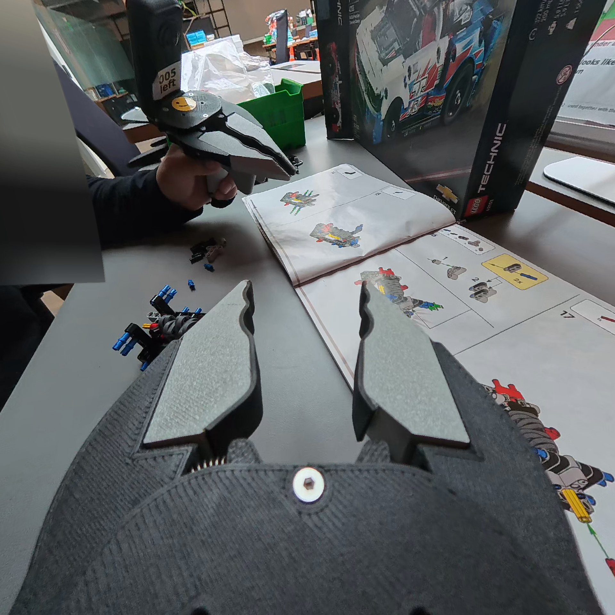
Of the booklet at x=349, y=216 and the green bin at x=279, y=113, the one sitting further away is the green bin.
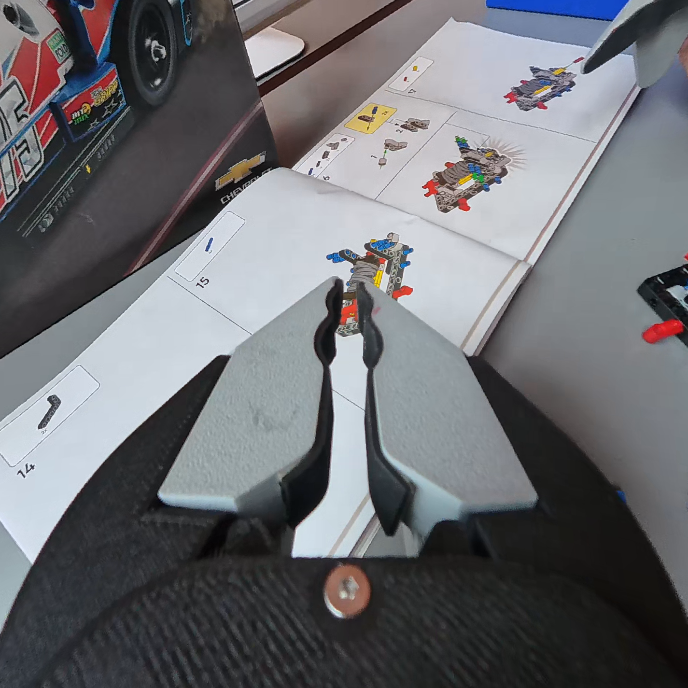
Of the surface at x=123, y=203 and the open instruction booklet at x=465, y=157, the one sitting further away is the open instruction booklet at x=465, y=157.
